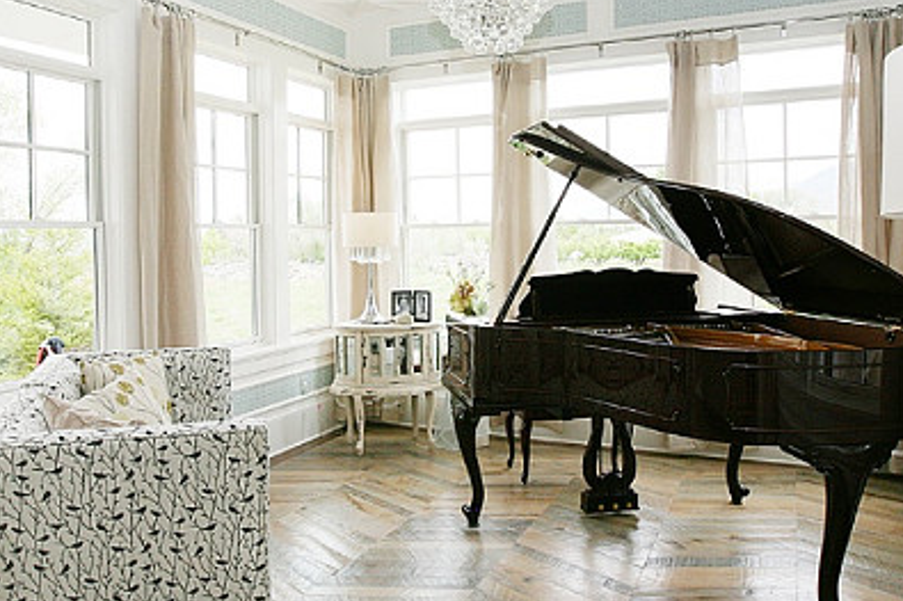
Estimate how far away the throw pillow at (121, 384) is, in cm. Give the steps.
Edge pixels: (83, 387), (169, 387)
Actual span ≈ 34.4 cm
Span in the image = 169 − 83 = 86 px
Focal length ≈ 900 px
Distance = focal length × actual span ÷ span in the image = 900 × 34.4 ÷ 86 = 360.0 cm
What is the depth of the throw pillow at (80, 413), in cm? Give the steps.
Edge pixels: (45, 419), (125, 419)
Actual span ≈ 24.6 cm
Span in the image = 125 − 45 = 80 px
Distance = focal length × actual span ÷ span in the image = 900 × 24.6 ÷ 80 = 276.8 cm
